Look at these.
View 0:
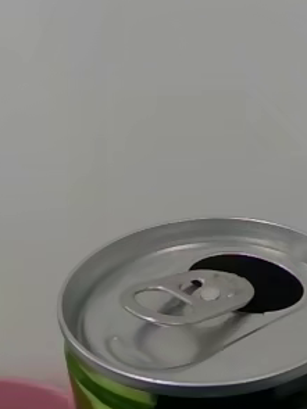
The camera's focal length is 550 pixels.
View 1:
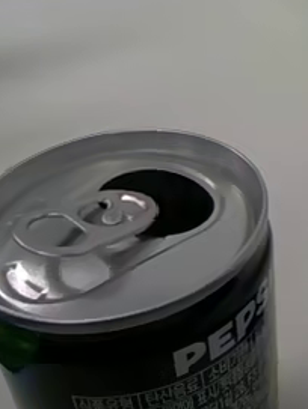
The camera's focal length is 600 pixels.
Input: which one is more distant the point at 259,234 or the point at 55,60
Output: point at 55,60
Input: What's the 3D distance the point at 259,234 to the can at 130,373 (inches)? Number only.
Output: 1.1
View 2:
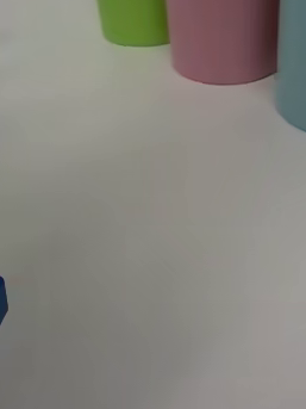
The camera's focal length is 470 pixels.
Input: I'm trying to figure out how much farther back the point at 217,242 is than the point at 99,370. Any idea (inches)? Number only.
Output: 2.7
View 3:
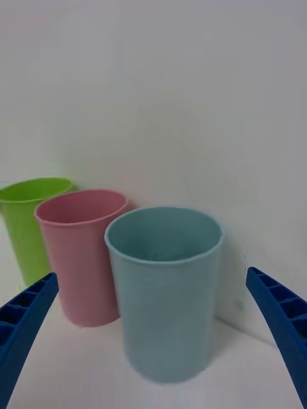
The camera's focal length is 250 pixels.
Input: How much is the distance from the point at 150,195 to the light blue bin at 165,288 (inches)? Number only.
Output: 8.7
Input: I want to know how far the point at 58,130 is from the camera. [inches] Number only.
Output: 23.2
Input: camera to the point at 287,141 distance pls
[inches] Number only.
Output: 12.4
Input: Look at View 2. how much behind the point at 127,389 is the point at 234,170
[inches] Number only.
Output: 5.7
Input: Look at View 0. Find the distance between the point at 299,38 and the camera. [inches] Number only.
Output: 7.8
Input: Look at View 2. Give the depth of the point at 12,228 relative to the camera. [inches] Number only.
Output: 16.2
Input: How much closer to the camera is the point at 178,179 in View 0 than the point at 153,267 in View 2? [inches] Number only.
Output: 4.8
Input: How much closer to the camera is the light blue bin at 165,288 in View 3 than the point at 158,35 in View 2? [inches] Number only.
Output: 14.3
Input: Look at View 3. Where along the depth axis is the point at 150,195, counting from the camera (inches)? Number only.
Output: 19.0
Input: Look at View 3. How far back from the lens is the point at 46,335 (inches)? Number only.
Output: 17.9
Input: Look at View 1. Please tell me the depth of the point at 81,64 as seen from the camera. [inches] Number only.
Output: 17.2
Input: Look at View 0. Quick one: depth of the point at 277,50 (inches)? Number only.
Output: 8.1
